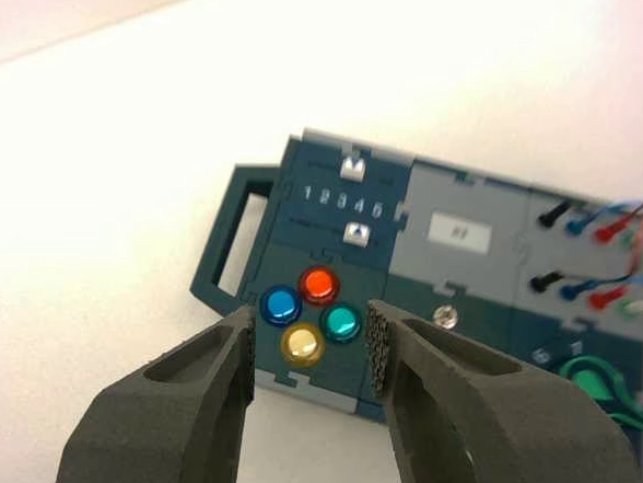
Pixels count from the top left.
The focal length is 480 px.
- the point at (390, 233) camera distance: 15.7 inches
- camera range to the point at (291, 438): 16.4 inches
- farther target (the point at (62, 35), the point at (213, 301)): the point at (62, 35)
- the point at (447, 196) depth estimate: 16.3 inches
